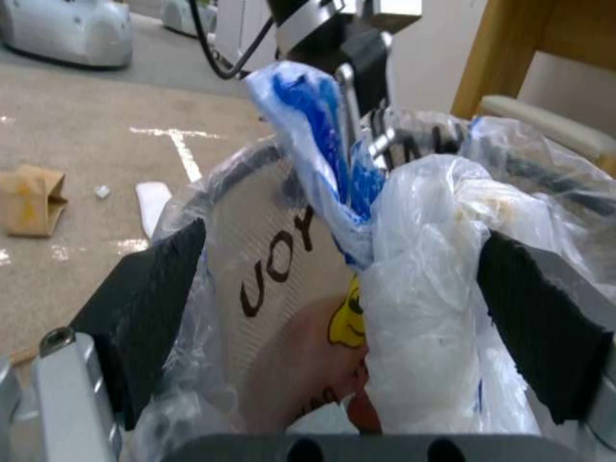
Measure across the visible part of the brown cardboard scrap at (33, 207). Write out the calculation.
Physical size: about 14.9 cm
Endpoints: (33, 165), (33, 237)
Apparent size = 237 - 165 = 72 px
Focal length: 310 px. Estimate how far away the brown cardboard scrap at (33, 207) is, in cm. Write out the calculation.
Depth = focal length * physical size / apparent size = 310 * 14.9 / 72 = 64.2 cm
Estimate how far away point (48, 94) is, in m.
1.201
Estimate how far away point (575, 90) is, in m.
1.178
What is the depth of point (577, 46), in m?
1.128
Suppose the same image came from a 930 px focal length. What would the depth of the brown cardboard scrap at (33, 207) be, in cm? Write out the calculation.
Depth = focal length * physical size / apparent size = 930 * 14.9 / 72 = 192.5 cm
